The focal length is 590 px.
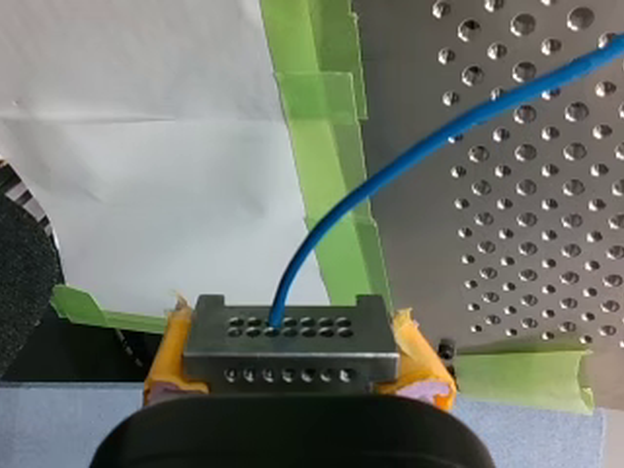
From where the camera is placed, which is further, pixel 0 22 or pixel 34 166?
pixel 34 166

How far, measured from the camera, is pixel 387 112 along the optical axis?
11.08 inches

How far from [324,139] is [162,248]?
18.4 centimetres

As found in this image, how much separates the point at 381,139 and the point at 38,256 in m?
0.34

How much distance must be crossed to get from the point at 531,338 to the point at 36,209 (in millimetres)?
411

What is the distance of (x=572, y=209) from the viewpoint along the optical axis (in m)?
0.29

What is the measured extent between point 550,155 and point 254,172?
155mm

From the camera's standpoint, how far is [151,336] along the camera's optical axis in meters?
0.91

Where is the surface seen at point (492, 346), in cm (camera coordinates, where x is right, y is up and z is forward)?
(11.3, -7.1, 37.5)

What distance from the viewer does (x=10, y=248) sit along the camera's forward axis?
471 mm

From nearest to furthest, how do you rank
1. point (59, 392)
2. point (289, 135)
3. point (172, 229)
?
point (289, 135), point (172, 229), point (59, 392)

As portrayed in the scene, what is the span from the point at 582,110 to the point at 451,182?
0.07 meters

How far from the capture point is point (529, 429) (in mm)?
430

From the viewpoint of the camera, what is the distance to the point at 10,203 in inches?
19.01

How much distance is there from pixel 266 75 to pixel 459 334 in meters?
0.20

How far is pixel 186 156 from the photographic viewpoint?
1.166ft

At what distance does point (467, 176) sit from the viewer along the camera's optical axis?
292 millimetres

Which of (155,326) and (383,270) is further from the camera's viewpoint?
(155,326)

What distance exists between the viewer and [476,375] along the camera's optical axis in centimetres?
39.0

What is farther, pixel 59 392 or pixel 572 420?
pixel 59 392

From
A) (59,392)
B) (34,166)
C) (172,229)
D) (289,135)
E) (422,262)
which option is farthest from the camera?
(59,392)

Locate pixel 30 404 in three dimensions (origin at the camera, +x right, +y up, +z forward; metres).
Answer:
(-0.252, -0.152, 0.510)

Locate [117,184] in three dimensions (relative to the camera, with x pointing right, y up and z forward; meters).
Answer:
(-0.136, 0.035, 0.408)
